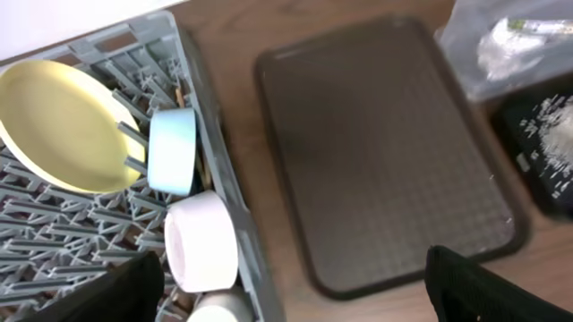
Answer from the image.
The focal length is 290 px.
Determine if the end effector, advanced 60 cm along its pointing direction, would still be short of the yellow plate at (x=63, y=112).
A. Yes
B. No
B
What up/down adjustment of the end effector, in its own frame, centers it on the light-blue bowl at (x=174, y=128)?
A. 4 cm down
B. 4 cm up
A
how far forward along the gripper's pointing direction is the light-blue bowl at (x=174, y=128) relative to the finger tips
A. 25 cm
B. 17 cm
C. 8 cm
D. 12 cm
A
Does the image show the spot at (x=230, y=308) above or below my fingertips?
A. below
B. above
A
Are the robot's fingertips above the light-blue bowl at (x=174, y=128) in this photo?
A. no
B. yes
A
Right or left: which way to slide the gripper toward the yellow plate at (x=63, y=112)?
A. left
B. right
A
